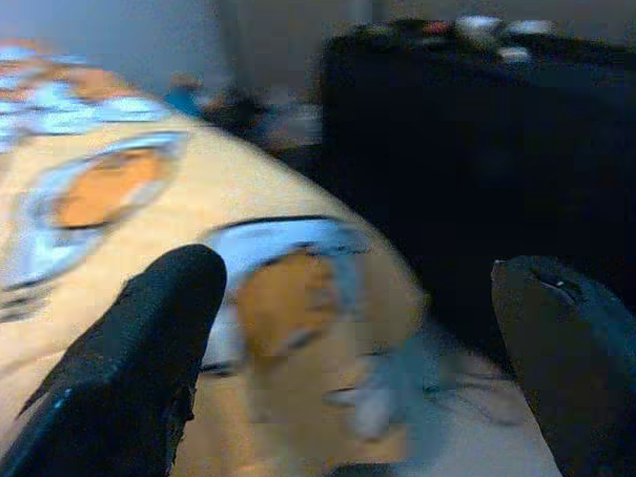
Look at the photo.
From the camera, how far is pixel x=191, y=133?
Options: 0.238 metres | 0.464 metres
0.464 metres
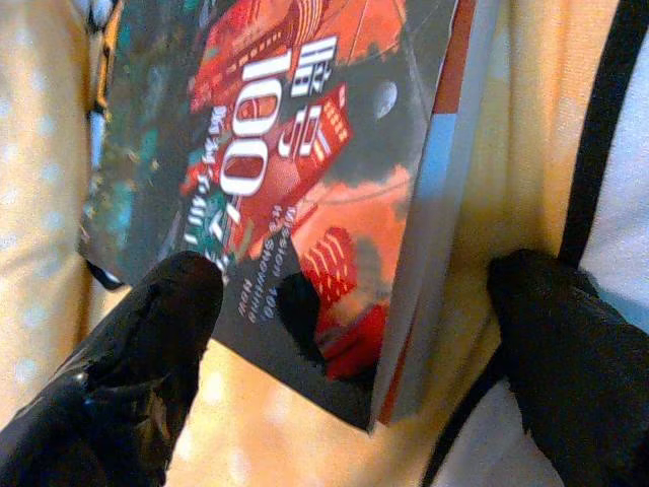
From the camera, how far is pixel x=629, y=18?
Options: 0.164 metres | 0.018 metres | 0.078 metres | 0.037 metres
0.078 metres
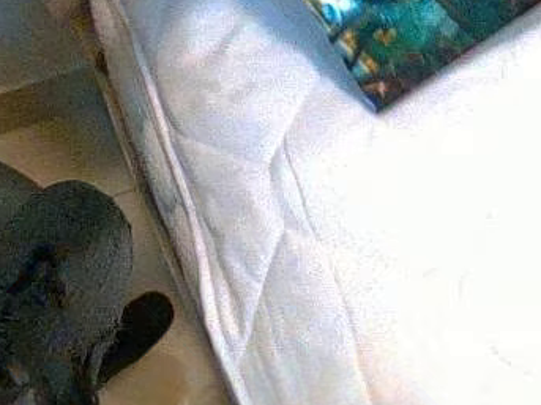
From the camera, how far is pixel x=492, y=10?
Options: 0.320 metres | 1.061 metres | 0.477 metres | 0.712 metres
0.320 metres
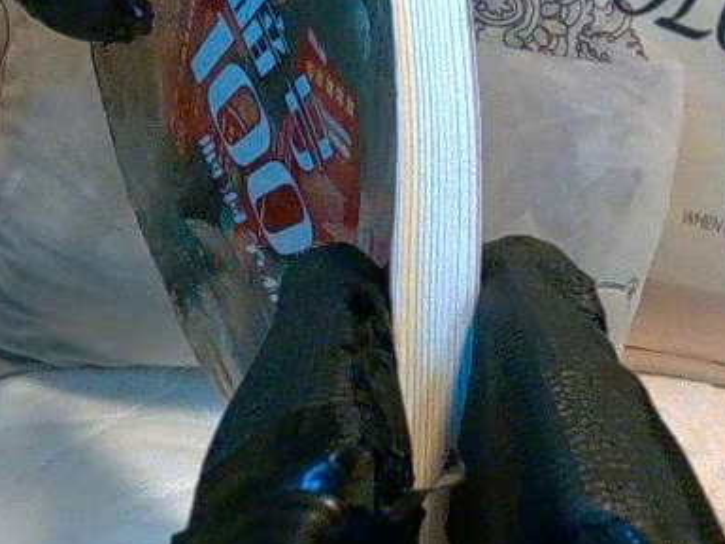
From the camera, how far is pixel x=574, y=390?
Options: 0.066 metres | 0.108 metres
0.066 metres
